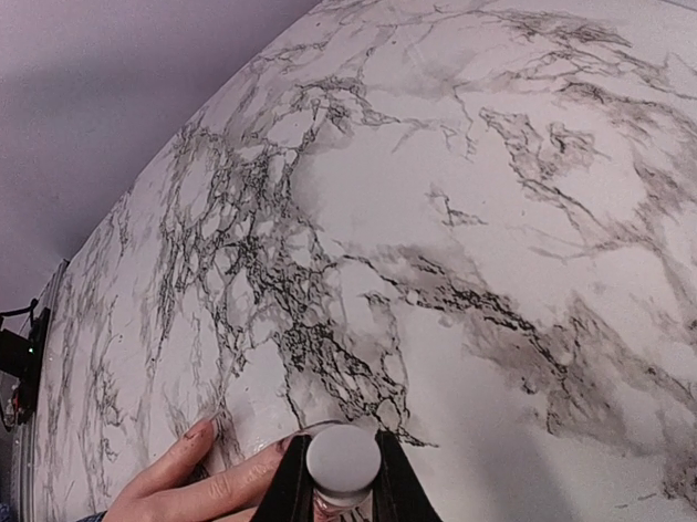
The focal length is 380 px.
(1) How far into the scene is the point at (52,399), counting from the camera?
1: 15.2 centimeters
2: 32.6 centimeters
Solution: 2
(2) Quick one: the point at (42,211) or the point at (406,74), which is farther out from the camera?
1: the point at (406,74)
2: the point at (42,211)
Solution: 2
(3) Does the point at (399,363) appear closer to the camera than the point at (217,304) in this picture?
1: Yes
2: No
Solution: 1
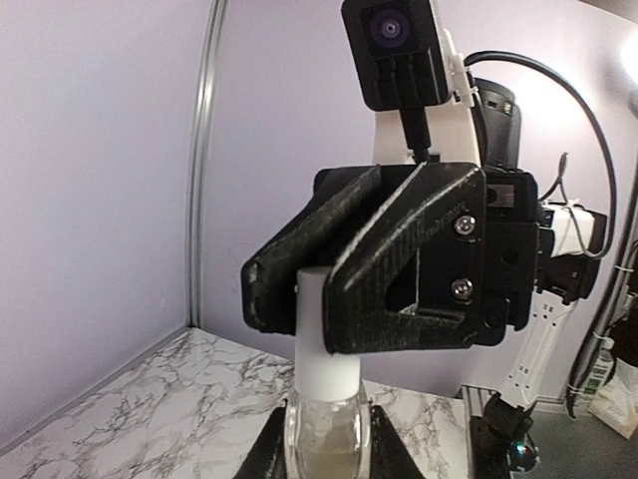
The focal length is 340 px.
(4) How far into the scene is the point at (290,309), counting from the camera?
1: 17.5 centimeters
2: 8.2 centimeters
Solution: 2
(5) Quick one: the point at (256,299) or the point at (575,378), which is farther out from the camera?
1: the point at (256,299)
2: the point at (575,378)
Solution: 2
